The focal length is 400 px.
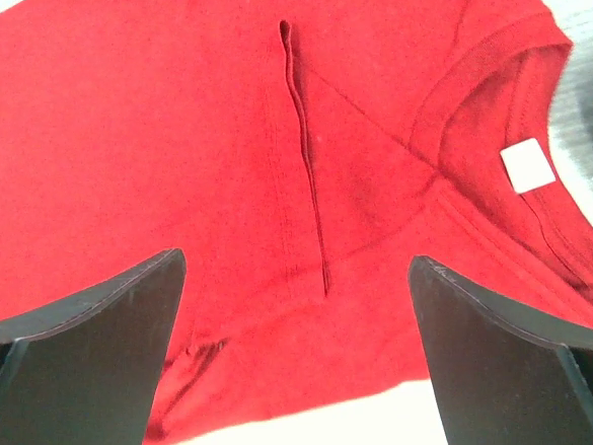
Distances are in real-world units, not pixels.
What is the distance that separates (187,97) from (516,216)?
0.770ft

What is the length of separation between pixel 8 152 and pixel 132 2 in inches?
6.43

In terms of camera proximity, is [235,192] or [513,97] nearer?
[513,97]

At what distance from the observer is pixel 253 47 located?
271mm

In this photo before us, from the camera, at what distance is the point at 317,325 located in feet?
0.90

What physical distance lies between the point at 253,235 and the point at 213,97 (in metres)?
0.10

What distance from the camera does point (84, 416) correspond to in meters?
0.09

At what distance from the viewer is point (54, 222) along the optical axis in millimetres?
324

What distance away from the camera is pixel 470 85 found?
237 mm

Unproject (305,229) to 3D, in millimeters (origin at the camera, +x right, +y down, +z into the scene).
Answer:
(6, 5, 271)

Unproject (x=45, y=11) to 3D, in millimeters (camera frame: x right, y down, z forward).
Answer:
(-199, -167, 311)

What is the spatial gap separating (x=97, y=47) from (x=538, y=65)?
30.7 cm

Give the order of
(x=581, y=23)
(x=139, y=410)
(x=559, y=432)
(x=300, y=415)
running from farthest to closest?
(x=300, y=415), (x=581, y=23), (x=139, y=410), (x=559, y=432)

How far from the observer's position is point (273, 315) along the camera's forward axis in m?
0.28

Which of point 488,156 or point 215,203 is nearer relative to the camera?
point 488,156

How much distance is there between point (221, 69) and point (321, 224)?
0.13 meters

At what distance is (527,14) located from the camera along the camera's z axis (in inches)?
8.95

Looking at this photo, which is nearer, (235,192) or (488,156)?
(488,156)

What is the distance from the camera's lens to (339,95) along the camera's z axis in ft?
0.85

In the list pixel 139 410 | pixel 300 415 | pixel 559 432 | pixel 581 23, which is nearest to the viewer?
pixel 559 432

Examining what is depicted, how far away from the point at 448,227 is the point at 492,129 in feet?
0.21

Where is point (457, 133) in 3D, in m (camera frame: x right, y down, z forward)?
(0.100, -0.055, 0.243)

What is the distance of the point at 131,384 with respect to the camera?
0.11 meters
